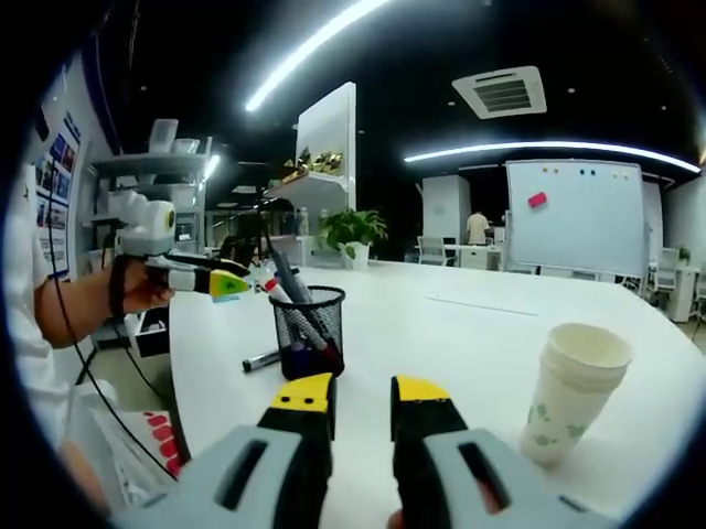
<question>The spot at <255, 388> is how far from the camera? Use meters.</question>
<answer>Roughly 0.214 meters</answer>
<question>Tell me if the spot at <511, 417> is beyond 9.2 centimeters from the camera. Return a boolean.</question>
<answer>True</answer>
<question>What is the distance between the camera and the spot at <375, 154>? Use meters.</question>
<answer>Roughly 4.578 meters</answer>
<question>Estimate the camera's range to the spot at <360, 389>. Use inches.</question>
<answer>Roughly 9.0 inches</answer>
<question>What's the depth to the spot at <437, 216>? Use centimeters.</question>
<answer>Roughly 598.9 centimeters</answer>
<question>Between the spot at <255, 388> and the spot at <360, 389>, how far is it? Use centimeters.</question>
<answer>Roughly 11.9 centimeters</answer>
